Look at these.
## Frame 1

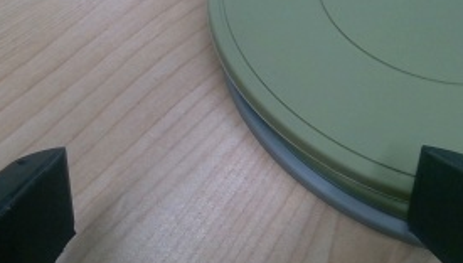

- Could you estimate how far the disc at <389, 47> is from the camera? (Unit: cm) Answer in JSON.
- {"result_cm": 11.4}
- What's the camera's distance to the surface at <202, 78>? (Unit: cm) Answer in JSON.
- {"result_cm": 13.3}
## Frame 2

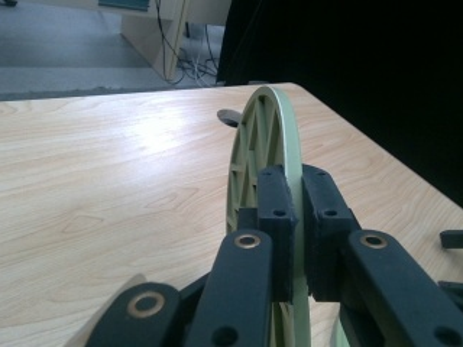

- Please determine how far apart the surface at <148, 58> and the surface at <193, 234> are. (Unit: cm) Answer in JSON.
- {"result_cm": 167.0}
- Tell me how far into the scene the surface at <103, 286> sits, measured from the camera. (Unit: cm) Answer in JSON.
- {"result_cm": 23.5}
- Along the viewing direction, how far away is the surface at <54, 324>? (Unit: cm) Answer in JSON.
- {"result_cm": 20.9}
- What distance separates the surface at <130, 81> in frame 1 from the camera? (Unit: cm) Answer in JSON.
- {"result_cm": 13.0}
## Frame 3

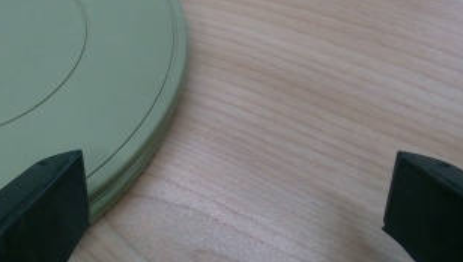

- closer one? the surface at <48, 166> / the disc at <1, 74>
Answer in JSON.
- {"result": "surface at <48, 166>"}
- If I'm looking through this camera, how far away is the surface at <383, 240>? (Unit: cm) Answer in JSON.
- {"result_cm": 10.9}
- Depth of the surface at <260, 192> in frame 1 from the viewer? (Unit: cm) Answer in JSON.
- {"result_cm": 11.2}
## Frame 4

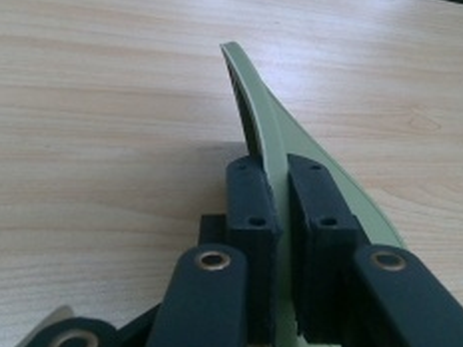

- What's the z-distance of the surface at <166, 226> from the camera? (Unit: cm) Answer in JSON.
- {"result_cm": 18.5}
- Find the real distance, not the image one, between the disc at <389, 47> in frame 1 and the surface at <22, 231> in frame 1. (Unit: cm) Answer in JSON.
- {"result_cm": 10.9}
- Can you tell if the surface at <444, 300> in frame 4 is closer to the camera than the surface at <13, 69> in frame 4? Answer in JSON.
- {"result": true}
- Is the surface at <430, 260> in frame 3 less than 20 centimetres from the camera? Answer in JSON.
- {"result": true}
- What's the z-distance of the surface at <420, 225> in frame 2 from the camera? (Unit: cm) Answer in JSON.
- {"result_cm": 41.4}
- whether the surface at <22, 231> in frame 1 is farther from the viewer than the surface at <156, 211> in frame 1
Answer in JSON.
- {"result": false}
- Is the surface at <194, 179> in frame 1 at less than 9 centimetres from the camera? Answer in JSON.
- {"result": false}
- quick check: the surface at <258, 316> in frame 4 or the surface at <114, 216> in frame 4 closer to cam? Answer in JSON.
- {"result": "surface at <258, 316> in frame 4"}
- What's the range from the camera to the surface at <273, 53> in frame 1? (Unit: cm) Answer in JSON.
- {"result_cm": 12.3}
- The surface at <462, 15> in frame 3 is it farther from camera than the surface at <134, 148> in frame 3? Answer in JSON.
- {"result": true}
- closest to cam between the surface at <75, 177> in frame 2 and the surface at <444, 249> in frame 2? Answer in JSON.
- {"result": "surface at <75, 177> in frame 2"}
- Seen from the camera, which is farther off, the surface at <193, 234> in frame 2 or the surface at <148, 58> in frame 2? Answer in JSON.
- {"result": "surface at <148, 58> in frame 2"}
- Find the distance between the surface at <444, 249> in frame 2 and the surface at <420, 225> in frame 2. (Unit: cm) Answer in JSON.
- {"result_cm": 4.2}
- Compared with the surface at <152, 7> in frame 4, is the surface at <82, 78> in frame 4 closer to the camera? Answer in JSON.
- {"result": true}
